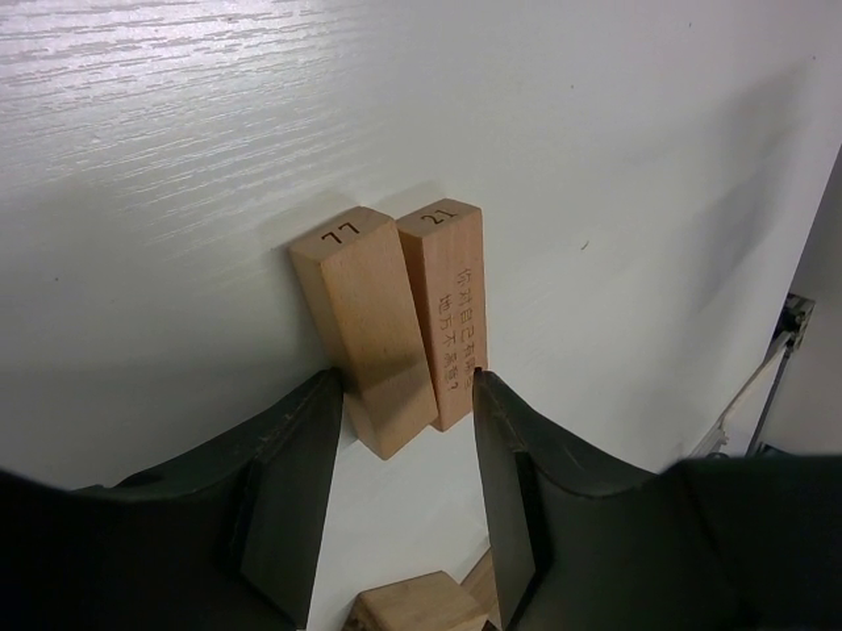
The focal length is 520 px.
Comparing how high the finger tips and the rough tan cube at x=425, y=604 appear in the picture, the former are higher.
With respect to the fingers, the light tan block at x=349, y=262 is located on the left.
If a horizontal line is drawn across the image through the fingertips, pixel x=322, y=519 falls below it.
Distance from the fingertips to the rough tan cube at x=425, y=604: 0.120 m.
